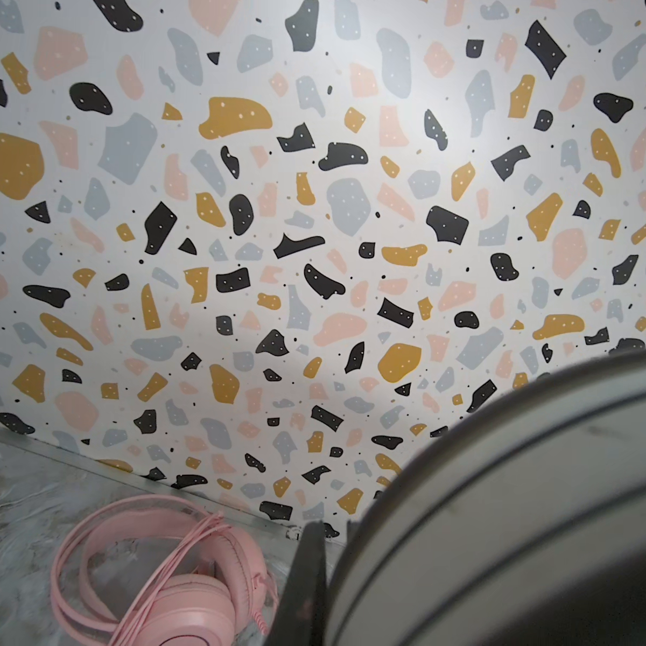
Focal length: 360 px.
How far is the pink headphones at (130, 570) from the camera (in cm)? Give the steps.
Actual size ≈ 23.3 cm
Endpoints: (51, 570), (267, 570)
Size in the image = 267 − 51 = 216 px
Distance = focal length × actual size / size in the image = 360 × 23.3 / 216 = 38.8 cm
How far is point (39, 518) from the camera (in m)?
0.434
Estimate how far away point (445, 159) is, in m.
0.429
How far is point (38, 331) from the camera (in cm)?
46.1
